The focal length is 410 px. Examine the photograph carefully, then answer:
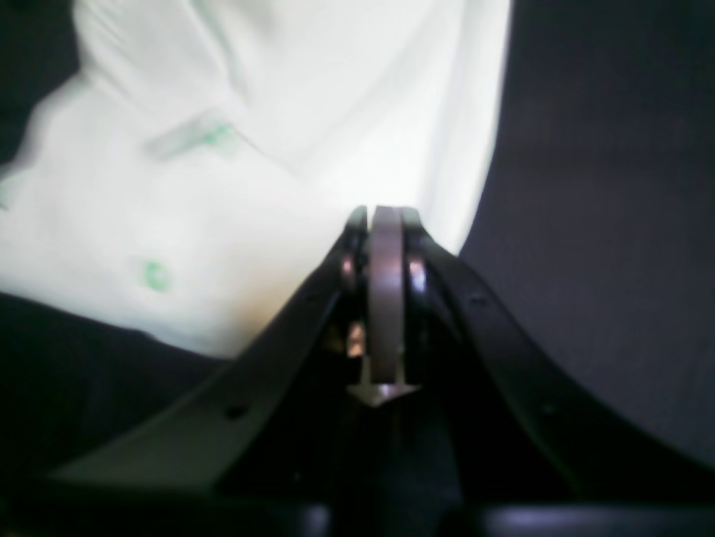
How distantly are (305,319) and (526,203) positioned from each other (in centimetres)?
12.8

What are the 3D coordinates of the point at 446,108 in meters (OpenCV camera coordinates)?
(0.041, -0.072, 0.182)

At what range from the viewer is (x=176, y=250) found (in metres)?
0.21

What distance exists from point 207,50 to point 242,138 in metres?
0.05

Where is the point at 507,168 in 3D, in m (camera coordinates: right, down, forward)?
(0.066, -0.044, 0.174)

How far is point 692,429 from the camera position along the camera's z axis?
14.2cm

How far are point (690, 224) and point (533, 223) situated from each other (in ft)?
0.19

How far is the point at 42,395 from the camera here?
0.25m

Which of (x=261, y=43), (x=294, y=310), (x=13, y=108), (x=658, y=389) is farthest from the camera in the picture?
(x=13, y=108)

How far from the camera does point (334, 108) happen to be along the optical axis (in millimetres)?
187

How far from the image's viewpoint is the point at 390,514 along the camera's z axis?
0.17 m

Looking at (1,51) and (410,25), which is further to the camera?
(1,51)

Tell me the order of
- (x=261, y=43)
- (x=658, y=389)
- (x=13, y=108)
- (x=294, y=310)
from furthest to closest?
(x=13, y=108), (x=261, y=43), (x=658, y=389), (x=294, y=310)

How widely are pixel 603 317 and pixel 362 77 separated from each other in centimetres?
14.7

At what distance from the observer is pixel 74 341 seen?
24.4 centimetres

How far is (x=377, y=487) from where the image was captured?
174 mm

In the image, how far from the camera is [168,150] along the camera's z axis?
217 millimetres

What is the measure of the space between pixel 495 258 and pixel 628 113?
80mm

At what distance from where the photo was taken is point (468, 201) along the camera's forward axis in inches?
6.96

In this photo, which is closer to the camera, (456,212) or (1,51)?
(456,212)

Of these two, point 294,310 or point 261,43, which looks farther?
point 261,43

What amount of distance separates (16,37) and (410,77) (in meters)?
0.29

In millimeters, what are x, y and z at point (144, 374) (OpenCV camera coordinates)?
(-111, 55, 224)
